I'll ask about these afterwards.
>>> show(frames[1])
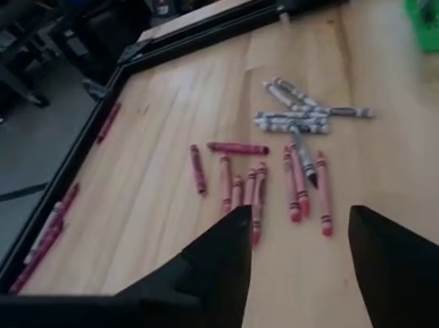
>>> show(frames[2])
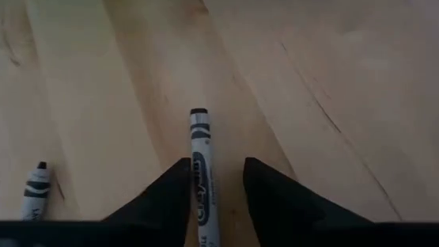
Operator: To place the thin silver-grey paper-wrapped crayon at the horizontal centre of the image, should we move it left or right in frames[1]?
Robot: left
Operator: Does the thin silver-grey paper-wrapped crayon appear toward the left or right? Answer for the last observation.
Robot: left
